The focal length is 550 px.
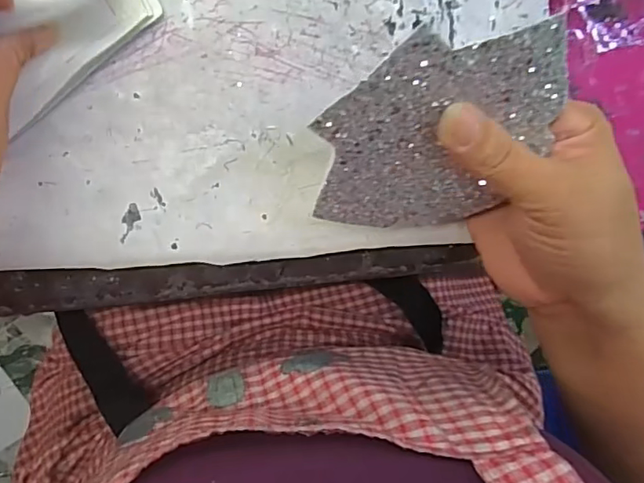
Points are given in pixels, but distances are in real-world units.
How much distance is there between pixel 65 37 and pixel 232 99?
85mm

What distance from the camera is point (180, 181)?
28.2 cm

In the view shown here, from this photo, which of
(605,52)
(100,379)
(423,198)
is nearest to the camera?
(423,198)

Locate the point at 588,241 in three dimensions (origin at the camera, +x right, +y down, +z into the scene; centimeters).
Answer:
(10.9, 0.0, 23.8)

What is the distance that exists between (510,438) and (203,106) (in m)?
0.213

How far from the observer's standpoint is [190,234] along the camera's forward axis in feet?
0.942

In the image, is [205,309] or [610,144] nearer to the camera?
[610,144]

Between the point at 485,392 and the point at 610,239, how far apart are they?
0.312 ft

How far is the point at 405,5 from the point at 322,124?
10.9 cm

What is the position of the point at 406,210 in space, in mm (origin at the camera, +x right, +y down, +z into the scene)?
(40, -15, 271)

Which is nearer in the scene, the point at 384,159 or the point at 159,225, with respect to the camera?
the point at 384,159

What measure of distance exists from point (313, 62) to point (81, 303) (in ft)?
0.614

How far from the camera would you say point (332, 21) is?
0.946ft

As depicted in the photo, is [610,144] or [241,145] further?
[241,145]

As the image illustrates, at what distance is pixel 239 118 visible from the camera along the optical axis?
284mm

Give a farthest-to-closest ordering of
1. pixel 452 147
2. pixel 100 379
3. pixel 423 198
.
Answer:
pixel 100 379
pixel 423 198
pixel 452 147

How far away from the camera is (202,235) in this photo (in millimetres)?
289

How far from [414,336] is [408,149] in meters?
0.251

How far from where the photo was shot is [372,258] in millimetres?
336

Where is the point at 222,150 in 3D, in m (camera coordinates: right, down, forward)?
(-0.053, -0.048, 0.285)

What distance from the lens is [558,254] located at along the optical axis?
9.27 inches

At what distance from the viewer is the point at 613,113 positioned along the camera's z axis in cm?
35.9

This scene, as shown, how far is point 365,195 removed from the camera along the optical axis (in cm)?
26.3
